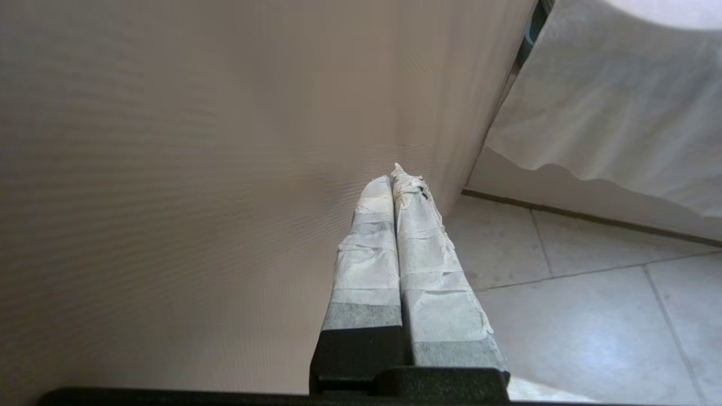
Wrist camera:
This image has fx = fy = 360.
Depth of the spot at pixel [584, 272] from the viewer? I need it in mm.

761mm

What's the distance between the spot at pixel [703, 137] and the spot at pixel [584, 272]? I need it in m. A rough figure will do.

0.38m

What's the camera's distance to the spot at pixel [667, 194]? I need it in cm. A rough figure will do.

58cm

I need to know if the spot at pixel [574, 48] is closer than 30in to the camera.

yes

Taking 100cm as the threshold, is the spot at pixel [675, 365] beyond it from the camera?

no

